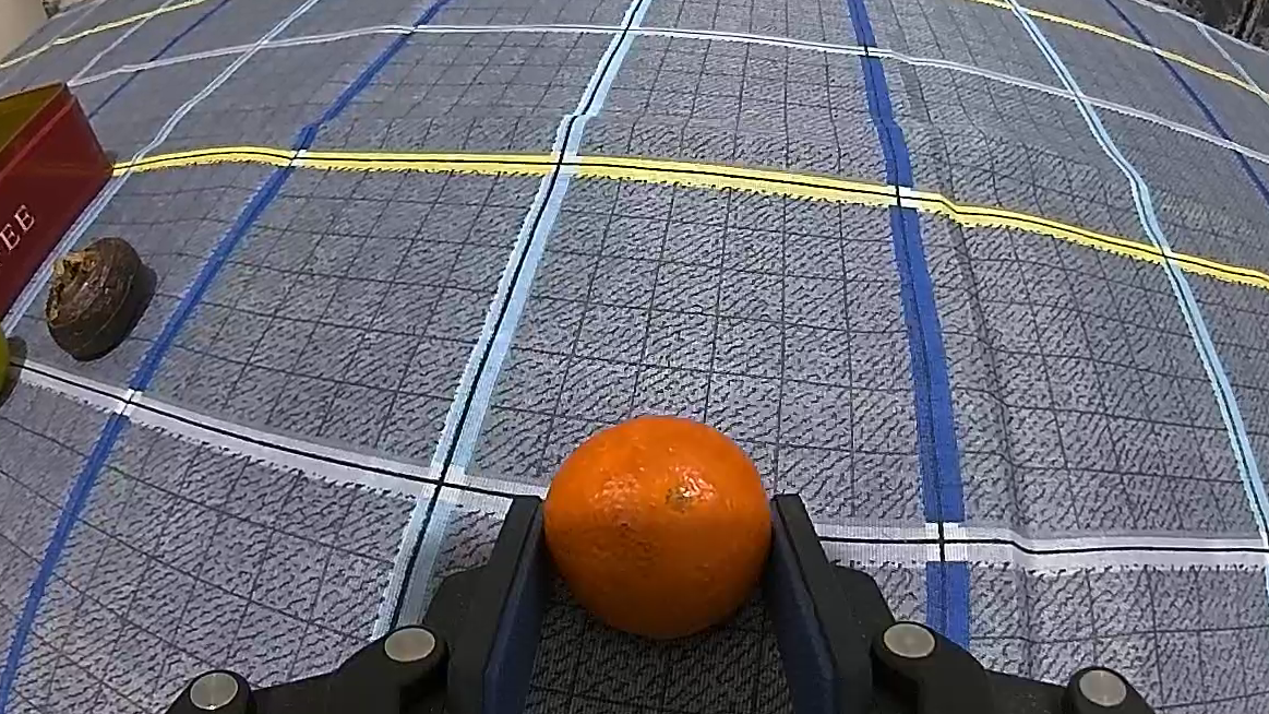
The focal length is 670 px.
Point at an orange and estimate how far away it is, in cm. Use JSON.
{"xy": [658, 516], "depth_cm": 10.0}
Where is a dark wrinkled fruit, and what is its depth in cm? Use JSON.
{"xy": [100, 289], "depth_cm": 14.9}
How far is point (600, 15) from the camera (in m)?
0.278
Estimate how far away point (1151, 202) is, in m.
0.196
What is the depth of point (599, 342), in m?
0.157
